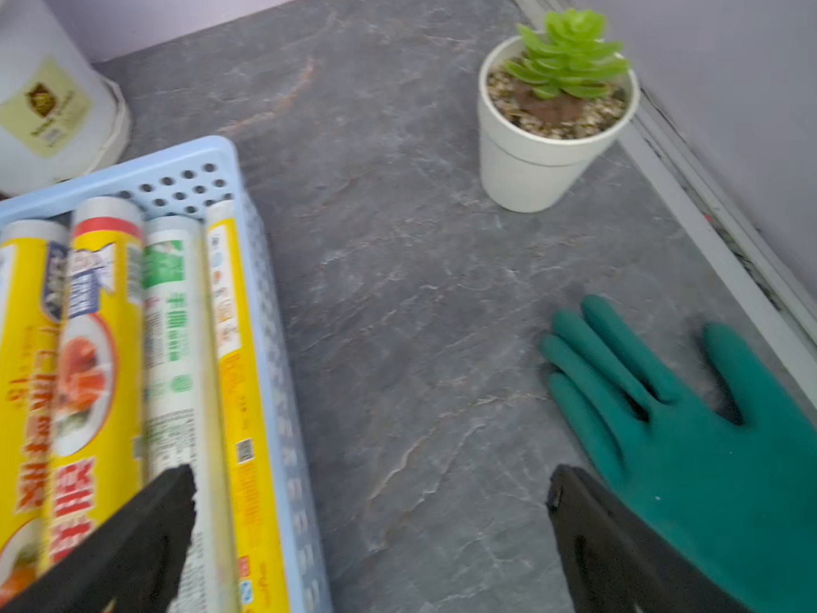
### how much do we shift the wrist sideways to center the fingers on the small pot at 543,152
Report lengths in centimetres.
right by 10.4 centimetres

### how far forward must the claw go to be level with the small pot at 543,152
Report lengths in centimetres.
17.7 centimetres

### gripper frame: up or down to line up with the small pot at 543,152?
up

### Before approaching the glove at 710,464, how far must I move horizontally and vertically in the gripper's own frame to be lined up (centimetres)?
right by 18.4 centimetres, then down by 9.0 centimetres

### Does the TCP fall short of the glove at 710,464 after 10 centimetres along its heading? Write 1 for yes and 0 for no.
0

